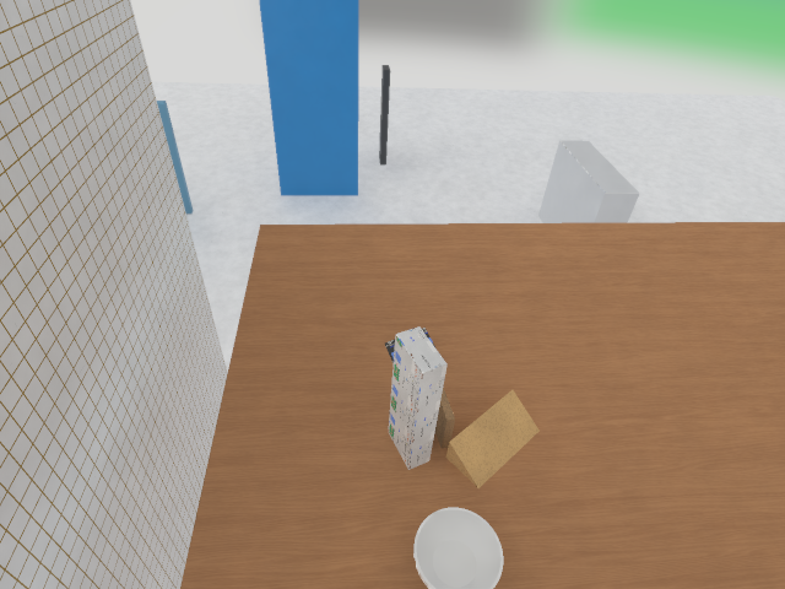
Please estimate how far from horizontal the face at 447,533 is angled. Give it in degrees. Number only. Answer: 35
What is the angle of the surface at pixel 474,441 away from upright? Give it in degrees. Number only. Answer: 57
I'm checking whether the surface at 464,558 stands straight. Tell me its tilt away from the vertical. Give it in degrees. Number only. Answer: 90
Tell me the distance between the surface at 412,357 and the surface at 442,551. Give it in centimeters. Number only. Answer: 25
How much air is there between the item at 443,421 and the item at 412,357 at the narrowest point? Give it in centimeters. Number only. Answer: 3
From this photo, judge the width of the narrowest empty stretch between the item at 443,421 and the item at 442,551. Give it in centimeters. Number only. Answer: 11
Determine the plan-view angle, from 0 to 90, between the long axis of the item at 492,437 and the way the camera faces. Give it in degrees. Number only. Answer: 46
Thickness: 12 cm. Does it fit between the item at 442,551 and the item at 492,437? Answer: nope
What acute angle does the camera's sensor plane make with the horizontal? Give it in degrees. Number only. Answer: 50
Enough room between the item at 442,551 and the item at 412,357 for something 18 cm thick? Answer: nope
